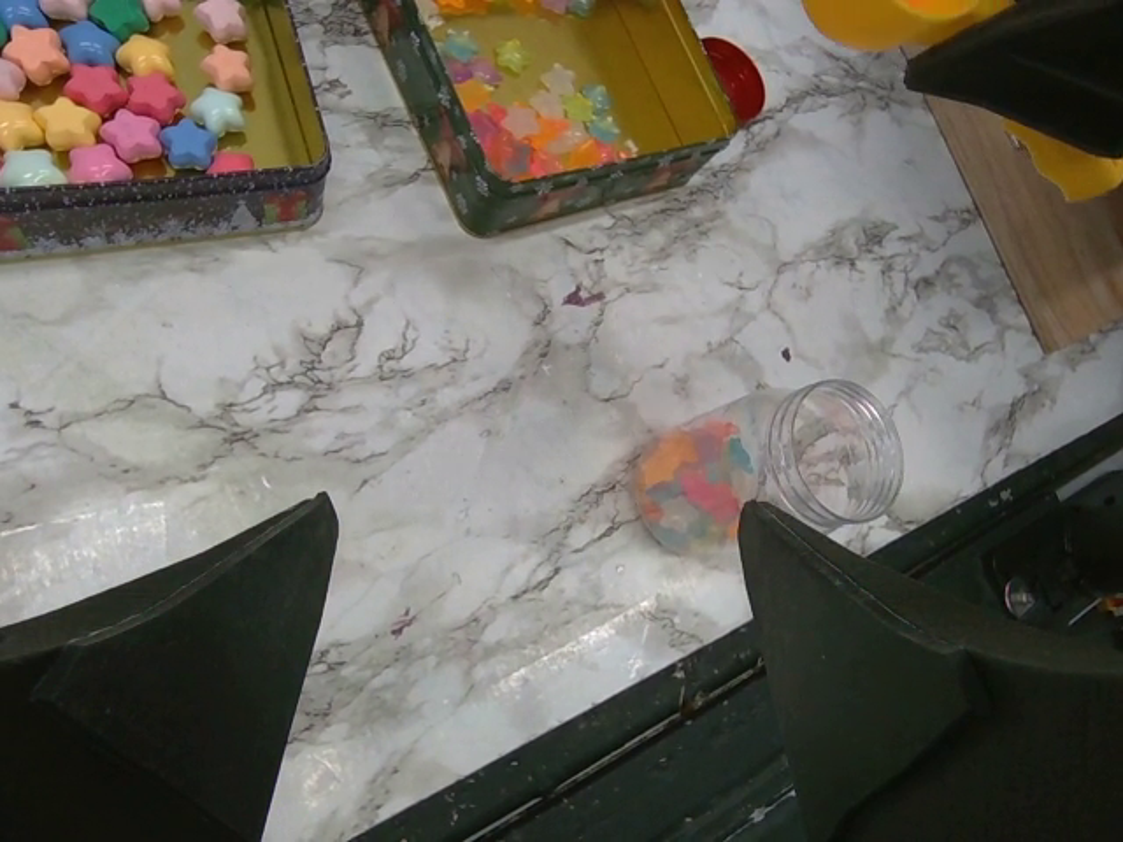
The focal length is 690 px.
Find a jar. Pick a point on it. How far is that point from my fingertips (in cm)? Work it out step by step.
Where the fingertips would meet: at (536, 516), depth ~ 14.9 cm
Jar: at (816, 451), depth ~ 27.6 cm
Forward = object depth - fingertip depth = 27.6 - 14.9 = 12.7 cm
Right of the fingertips ~ 10.7 cm
Down from the fingertips ~ -1.0 cm
Straight-line distance = sqrt(forward**2 + right**2 + down**2) = sqrt(12.7**2 + 10.7**2 + (-1.0)**2) = 16.6 cm
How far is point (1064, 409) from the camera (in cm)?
55.8
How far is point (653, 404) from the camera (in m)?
0.40
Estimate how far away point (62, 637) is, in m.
0.08
